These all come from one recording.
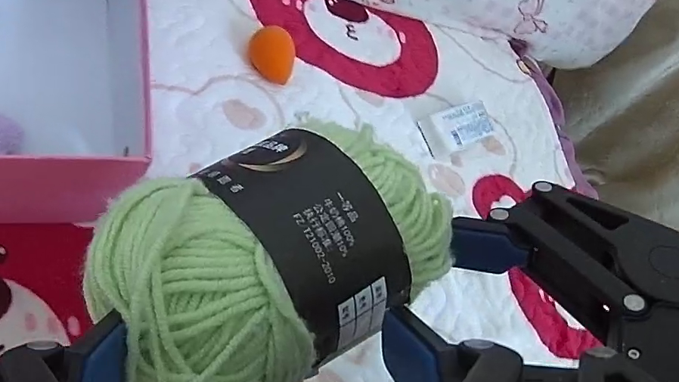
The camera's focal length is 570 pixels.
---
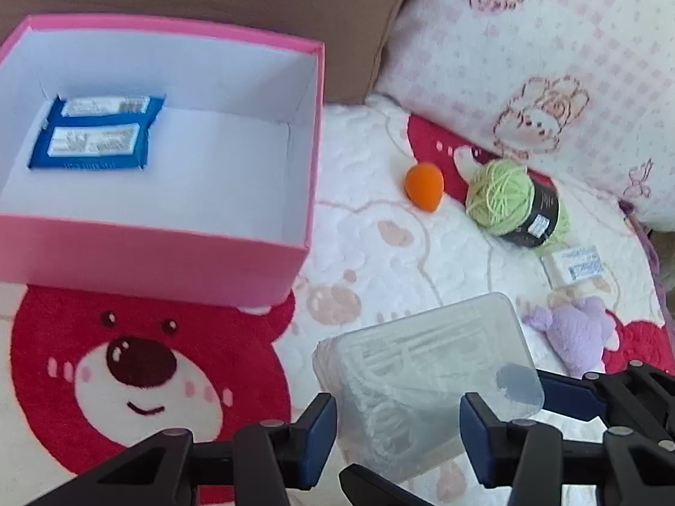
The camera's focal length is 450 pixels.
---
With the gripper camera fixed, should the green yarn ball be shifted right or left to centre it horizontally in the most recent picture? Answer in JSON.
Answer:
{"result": "left"}
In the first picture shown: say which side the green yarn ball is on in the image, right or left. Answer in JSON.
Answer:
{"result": "left"}
